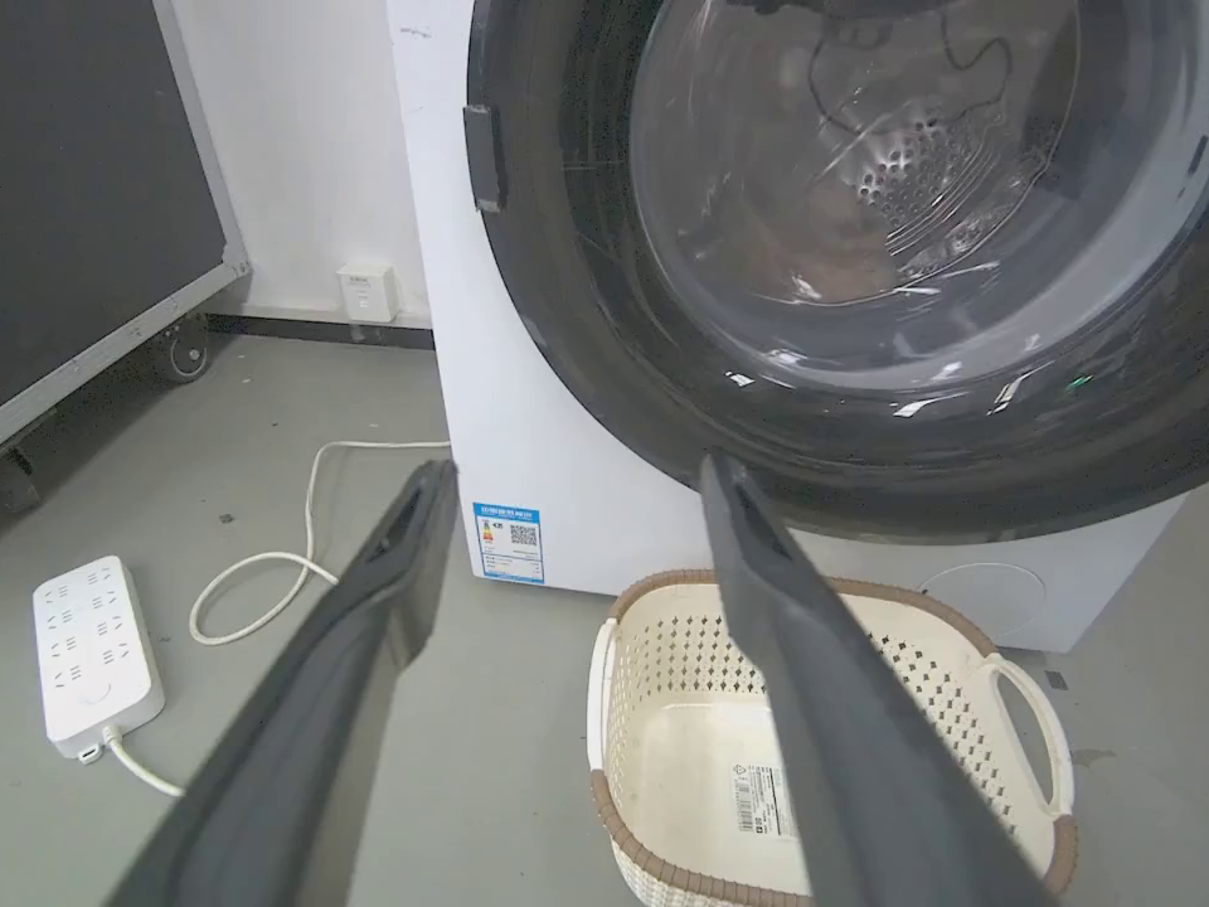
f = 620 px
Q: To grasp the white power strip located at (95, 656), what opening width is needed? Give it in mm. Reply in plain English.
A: The real width of the white power strip located at (95, 656) is roughly 107 millimeters.
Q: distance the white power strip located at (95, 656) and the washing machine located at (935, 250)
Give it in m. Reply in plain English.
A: The washing machine located at (935, 250) lies at a distance from the white power strip located at (95, 656) of about 0.856 meters.
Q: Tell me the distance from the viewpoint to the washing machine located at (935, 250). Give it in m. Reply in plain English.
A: The washing machine located at (935, 250) appears at a camera distance of 0.428 meters.
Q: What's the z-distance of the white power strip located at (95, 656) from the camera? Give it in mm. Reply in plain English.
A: The distance between the lens and the white power strip located at (95, 656) is 619 millimeters.
